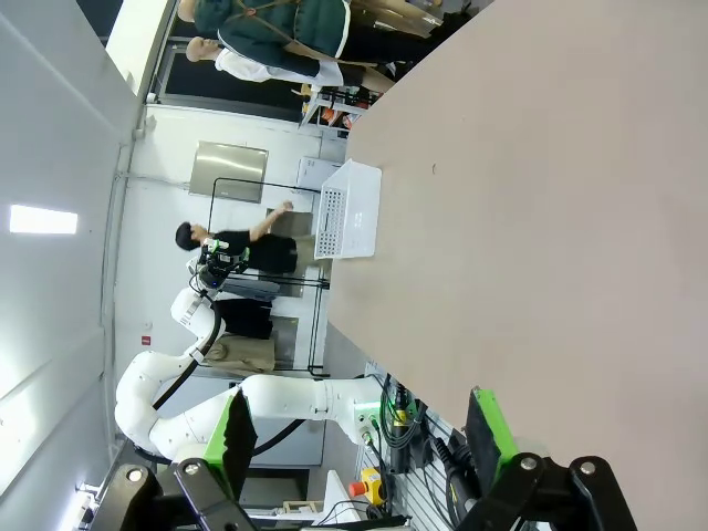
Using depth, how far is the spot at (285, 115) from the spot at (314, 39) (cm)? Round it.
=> ~245 cm
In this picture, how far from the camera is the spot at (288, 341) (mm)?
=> 4140 mm.
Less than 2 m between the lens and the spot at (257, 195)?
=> No.
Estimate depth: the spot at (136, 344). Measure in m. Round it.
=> Approximately 3.71 m.
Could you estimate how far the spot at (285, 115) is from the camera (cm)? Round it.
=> Approximately 401 cm.
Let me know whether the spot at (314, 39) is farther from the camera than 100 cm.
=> Yes.
